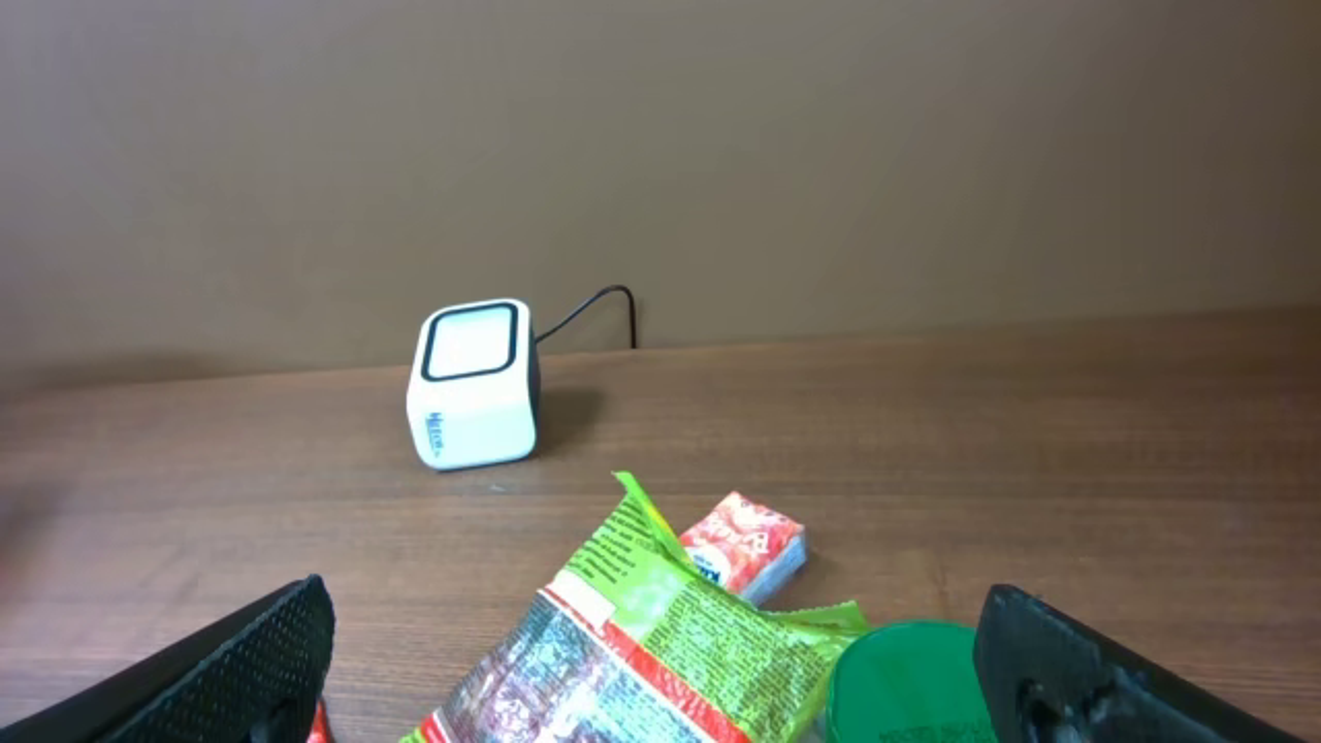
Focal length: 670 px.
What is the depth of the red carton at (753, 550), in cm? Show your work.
Physical span: about 5.3 cm
Endpoints: (712, 509), (785, 582)
Span in pixels = sqrt((785 - 712)^2 + (582 - 509)^2) = 103 px
Distance = focal length * physical span / span in pixels = 670 * 5.3 / 103 = 34.5 cm
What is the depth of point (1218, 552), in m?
0.329
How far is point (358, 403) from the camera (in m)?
0.623
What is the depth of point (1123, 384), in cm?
47.8
